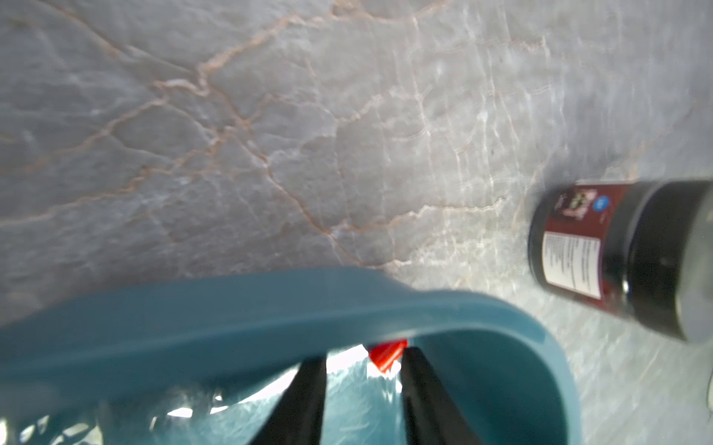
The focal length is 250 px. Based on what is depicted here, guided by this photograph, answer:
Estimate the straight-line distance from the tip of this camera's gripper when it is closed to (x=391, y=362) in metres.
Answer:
0.01

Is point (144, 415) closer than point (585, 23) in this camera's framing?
Yes

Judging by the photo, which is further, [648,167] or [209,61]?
[648,167]

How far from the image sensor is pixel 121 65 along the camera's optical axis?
7.5 centimetres

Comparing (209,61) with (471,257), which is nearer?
(209,61)

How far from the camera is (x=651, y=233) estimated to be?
10.3 cm

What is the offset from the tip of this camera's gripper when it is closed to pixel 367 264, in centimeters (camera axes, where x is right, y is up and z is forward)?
(0.4, 3.1, 1.7)

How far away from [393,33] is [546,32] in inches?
3.90

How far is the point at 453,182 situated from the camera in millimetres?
126

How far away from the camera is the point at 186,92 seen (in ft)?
0.27

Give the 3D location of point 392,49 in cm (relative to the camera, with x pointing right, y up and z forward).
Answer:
(1.4, 6.8, 10.7)

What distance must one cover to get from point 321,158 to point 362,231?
0.111 feet

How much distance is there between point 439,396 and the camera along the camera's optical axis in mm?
65

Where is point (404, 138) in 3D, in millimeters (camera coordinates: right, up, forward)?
(21, 34, 113)

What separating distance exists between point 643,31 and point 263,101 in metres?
0.26

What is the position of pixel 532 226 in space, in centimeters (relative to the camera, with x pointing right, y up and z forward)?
(10.3, -0.4, 14.9)

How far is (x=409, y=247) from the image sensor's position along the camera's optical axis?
0.394 ft

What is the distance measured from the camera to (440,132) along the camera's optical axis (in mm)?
120

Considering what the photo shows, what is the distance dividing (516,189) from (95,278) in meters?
0.19

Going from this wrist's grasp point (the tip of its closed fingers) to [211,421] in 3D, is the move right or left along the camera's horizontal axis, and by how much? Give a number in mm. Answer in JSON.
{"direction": "left", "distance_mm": 55}

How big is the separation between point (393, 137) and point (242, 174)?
0.06m

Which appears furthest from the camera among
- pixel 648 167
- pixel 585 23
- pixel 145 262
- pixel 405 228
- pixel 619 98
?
pixel 648 167

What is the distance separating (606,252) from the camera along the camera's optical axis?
4.54 inches

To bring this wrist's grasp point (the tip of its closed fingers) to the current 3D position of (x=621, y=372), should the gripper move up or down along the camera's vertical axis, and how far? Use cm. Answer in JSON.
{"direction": "down", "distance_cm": 7.2}

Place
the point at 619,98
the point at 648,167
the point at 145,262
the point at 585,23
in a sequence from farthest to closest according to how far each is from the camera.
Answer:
the point at 648,167 → the point at 619,98 → the point at 585,23 → the point at 145,262

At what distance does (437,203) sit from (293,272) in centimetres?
7.4

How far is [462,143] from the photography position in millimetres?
125
